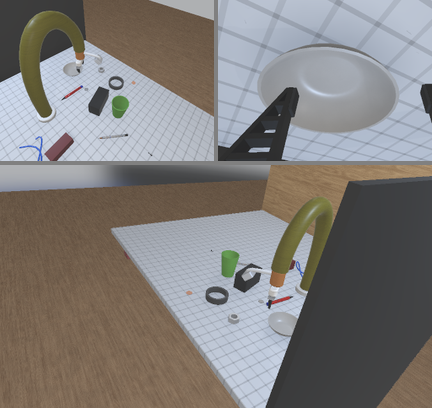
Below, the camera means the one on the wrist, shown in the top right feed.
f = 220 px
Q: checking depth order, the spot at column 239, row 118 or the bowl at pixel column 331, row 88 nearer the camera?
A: the bowl at pixel column 331, row 88
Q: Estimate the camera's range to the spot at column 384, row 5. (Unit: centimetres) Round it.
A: The depth is 16 cm.
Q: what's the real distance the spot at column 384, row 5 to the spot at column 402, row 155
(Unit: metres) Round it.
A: Best guess: 0.28 m.
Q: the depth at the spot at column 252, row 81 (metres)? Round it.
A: The spot at column 252, row 81 sits about 0.25 m away.
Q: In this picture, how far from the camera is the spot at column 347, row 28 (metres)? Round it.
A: I'd estimate 0.18 m.
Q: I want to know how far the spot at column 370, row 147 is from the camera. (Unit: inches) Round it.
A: The camera is 14 in from the spot at column 370, row 147.
